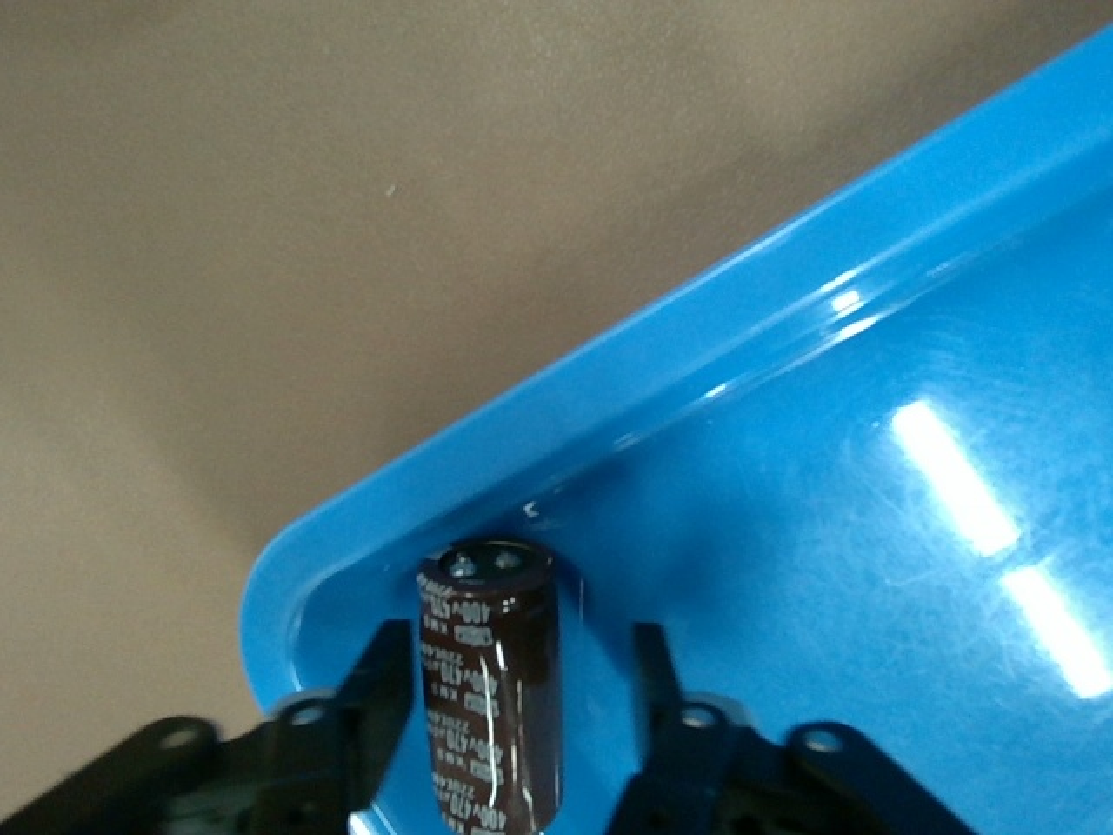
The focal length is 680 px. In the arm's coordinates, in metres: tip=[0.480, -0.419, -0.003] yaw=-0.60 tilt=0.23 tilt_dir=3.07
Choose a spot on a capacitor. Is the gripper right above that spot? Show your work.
Capacitor: at (491, 681)
Going straight down, the gripper lands at: (519, 679)
Offset right in the image ≈ 0.002 m
Offset up in the image ≈ 0.016 m
Image right, in the arm's axes = (cos(yaw), sin(yaw)) = (cos(-0.60), sin(-0.60)) = (0.825, -0.565)
Image up, in the arm's axes = (-sin(yaw), cos(yaw)) = (0.565, 0.825)
Move = offset right × image right + offset up × image up = 0.002 × (0.825, -0.565) + 0.016 × (0.565, 0.825) = (0.011, 0.012) m
Target = tip + move = (0.480, -0.419) + (0.011, 0.012) = (0.491, -0.407) m
Distance to move = √(0.011² + 0.012²) = 0.016 m
Lined up (within 0.02 m)? 0.016 < 0.02, so yes
